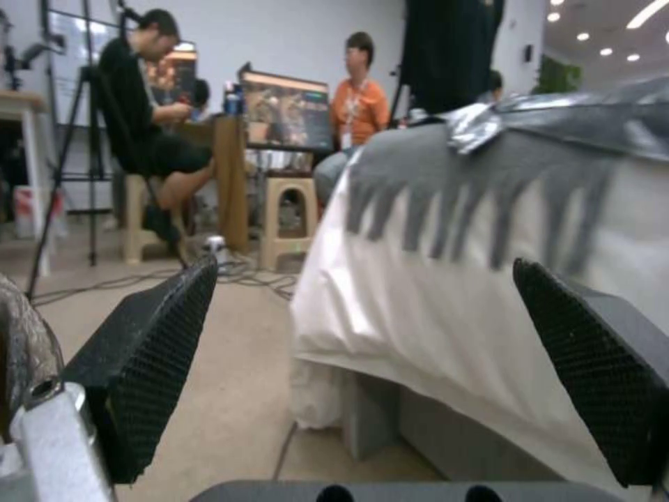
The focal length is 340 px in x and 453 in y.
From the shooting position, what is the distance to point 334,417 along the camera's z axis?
790mm

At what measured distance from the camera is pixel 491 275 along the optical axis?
431mm

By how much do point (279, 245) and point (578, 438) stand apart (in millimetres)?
1641

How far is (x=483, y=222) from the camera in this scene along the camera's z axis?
17.34 inches

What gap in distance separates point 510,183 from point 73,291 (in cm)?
177.5

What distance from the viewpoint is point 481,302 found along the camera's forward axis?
44.4 centimetres

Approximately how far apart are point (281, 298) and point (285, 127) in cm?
76.7

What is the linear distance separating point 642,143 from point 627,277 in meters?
0.10

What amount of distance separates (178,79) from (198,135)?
21.01 inches

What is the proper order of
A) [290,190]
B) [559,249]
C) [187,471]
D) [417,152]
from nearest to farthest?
[559,249] → [417,152] → [187,471] → [290,190]

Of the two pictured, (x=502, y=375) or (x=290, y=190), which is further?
(x=290, y=190)

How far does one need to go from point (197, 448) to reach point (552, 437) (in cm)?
68.4

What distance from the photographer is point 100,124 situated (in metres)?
1.69

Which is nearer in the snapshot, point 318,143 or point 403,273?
point 403,273

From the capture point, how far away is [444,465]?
0.69 m

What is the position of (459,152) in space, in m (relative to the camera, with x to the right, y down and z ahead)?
(0.172, -0.103, 0.468)

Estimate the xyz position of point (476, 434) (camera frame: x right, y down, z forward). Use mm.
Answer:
(256, 248, 614)

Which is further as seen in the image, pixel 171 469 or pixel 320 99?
pixel 320 99

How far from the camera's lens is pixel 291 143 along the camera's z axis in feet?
6.33

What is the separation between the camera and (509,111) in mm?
444

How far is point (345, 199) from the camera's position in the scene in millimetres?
671

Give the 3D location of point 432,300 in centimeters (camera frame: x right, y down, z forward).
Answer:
(14.5, 5.5, 50.7)

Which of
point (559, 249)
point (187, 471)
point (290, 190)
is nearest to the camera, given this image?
point (559, 249)
